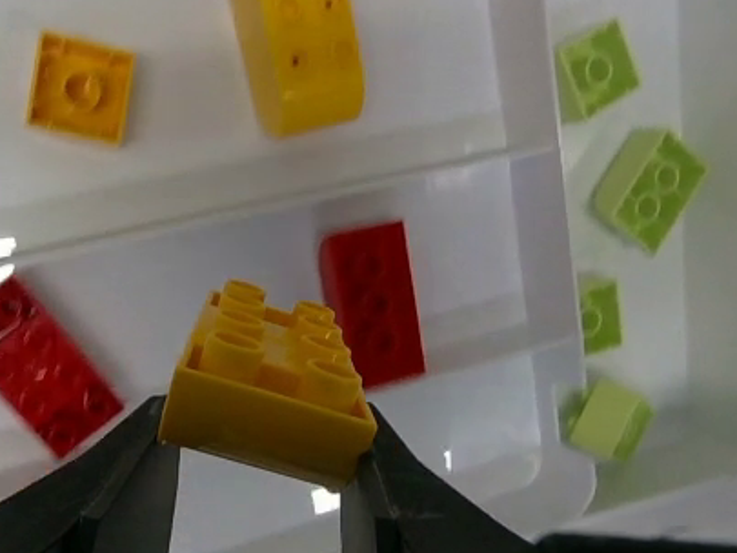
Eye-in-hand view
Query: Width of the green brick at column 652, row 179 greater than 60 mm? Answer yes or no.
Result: no
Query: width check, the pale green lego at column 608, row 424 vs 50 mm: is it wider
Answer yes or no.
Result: no
